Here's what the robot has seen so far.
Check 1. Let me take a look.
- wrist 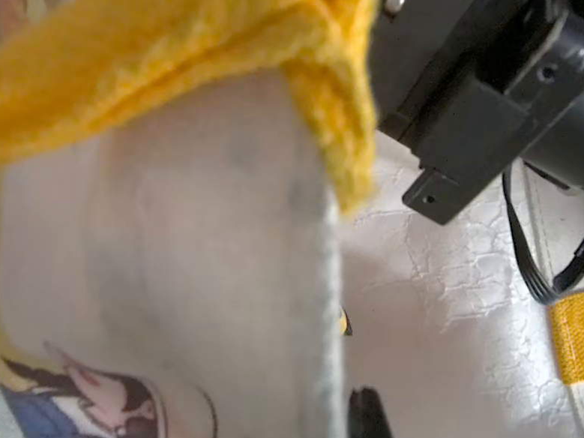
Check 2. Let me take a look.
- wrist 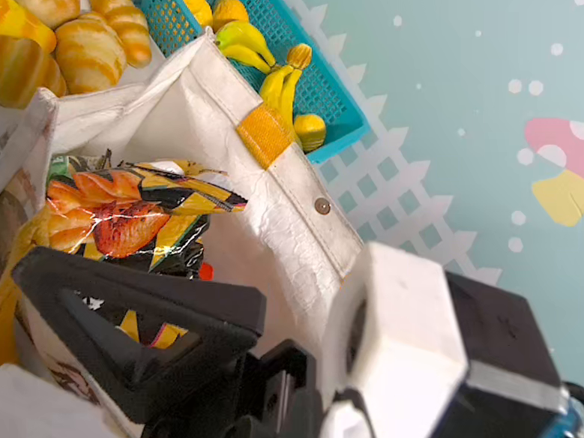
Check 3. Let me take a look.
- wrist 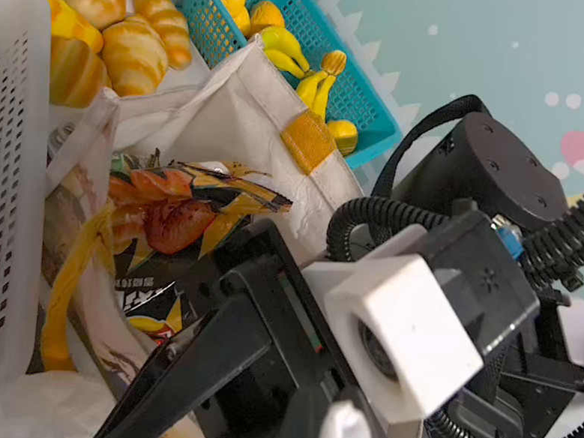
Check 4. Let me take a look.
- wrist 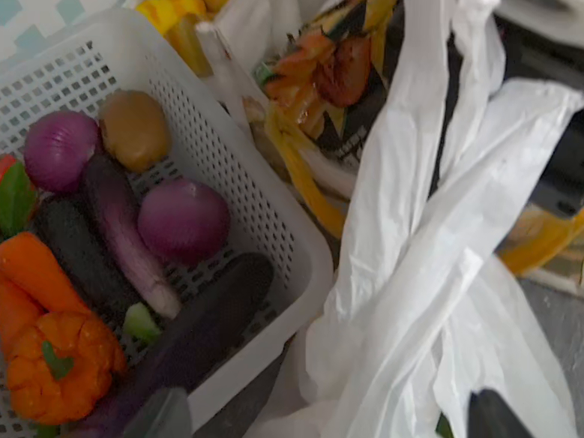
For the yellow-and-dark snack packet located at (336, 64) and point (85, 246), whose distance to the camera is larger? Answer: point (85, 246)
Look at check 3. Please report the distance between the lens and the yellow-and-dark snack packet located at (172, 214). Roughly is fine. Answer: 14 inches
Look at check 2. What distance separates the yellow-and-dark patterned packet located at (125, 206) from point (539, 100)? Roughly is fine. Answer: 22 inches
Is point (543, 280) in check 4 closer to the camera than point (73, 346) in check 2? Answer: no
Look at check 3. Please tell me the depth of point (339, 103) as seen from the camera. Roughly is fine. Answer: 33 inches
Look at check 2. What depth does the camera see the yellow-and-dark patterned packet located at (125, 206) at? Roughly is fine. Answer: 14 inches
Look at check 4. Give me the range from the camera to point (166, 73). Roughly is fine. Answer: 18 inches
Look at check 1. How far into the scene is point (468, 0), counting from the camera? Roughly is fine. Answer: 4 inches
